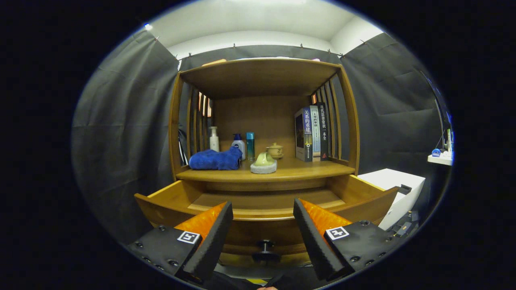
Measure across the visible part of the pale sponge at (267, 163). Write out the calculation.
True size ~ 7.2 cm
Edge pixels: (253, 163), (277, 163)
Size in the image = 277 - 253 = 24 px
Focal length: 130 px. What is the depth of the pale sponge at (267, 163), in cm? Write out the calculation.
Depth = focal length * true size / size in the image = 130 * 7.2 / 24 = 39.0 cm
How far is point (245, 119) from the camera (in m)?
0.67
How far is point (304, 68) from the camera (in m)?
0.35
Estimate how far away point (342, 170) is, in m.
0.32
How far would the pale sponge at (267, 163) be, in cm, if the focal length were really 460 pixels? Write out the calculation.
Depth = focal length * true size / size in the image = 460 * 7.2 / 24 = 138.0 cm
